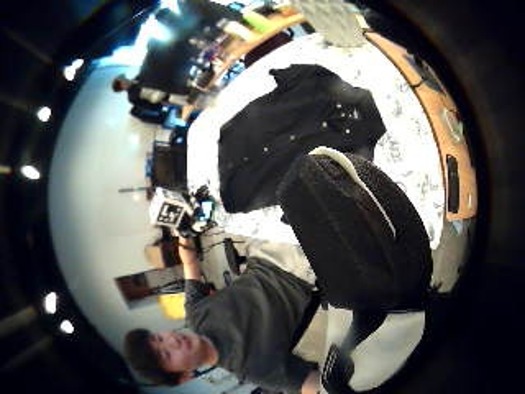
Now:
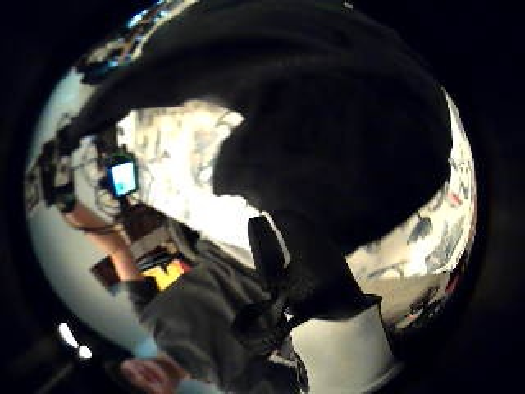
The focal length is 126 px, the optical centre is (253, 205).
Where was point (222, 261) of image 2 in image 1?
[266, 269]
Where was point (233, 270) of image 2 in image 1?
[274, 274]
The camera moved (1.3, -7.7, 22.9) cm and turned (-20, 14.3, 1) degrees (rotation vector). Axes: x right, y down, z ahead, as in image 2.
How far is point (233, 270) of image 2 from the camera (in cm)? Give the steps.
In image 1: (274, 274)
Lens distortion: too large to triangulate
Depth ≈ 32.6 cm
